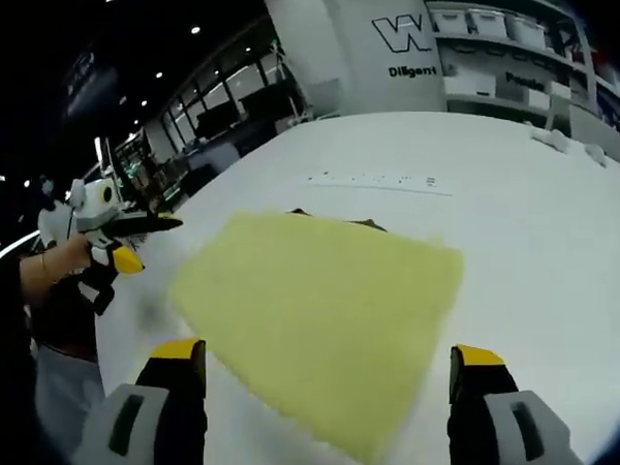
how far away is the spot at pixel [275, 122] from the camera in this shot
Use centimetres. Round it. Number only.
220
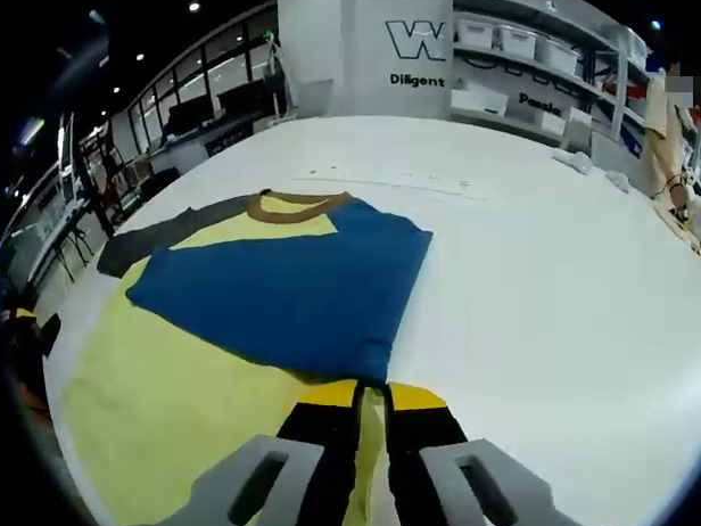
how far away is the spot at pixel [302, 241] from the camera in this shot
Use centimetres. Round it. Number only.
22
